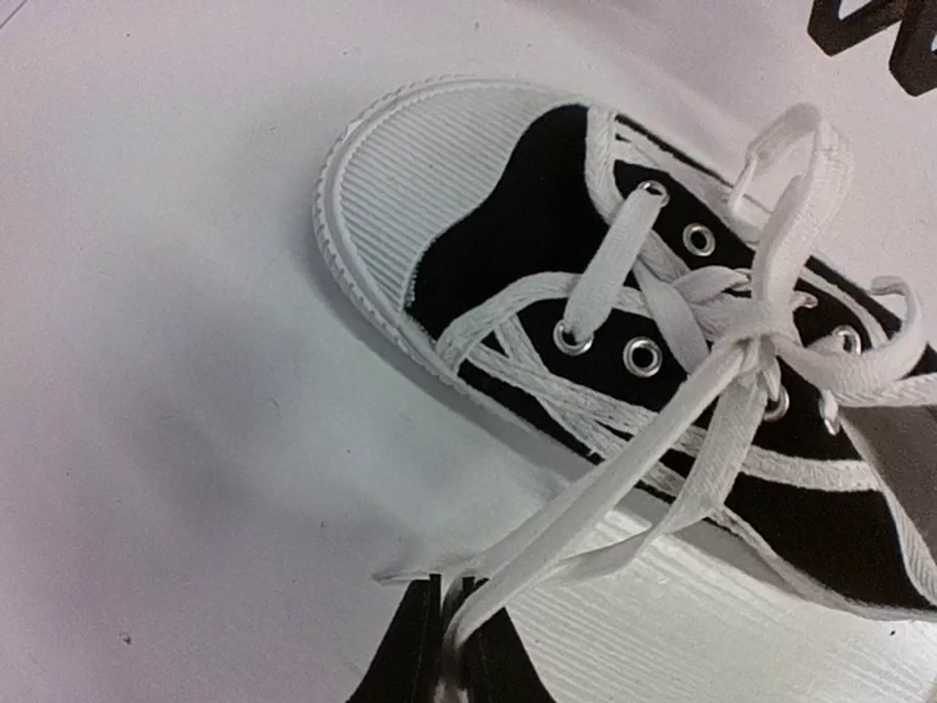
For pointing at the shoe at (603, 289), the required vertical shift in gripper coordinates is up.
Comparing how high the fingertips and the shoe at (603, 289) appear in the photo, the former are lower.
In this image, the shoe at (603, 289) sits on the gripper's right.
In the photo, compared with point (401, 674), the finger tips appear higher.
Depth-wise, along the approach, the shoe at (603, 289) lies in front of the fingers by 3.9 centimetres.
